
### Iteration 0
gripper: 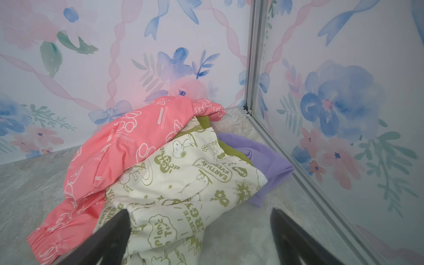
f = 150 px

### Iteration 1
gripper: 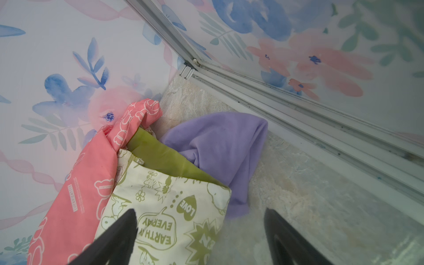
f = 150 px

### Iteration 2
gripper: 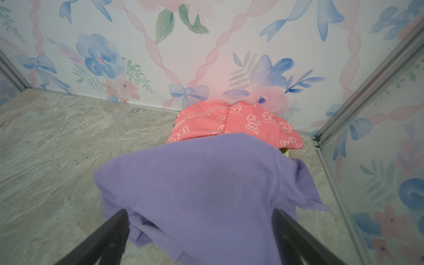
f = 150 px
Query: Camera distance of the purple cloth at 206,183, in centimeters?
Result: The photo places the purple cloth at 206,183 at a depth of 26.4 cm.
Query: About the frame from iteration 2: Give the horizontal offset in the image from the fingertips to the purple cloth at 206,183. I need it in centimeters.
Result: In the left-right direction, the purple cloth at 206,183 is displaced from the claw by 1.2 cm right.
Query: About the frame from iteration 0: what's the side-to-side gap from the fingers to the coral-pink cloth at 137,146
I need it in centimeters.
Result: Centering the tool tip on the coral-pink cloth at 137,146 calls for a sideways translation of 11.6 cm left.
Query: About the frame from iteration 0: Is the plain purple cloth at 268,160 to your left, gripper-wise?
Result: no
